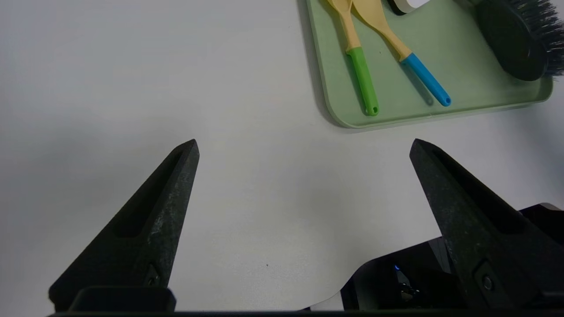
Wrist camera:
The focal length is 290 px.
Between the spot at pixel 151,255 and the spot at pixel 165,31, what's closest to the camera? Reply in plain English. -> Of the spot at pixel 151,255 and the spot at pixel 165,31, the shallower in depth is the spot at pixel 151,255.
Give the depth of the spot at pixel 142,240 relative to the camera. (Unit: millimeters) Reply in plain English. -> The z-distance from the camera to the spot at pixel 142,240 is 73mm.
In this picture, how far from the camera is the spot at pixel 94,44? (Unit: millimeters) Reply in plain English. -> The spot at pixel 94,44 has a depth from the camera of 247mm.
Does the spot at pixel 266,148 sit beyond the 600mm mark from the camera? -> no
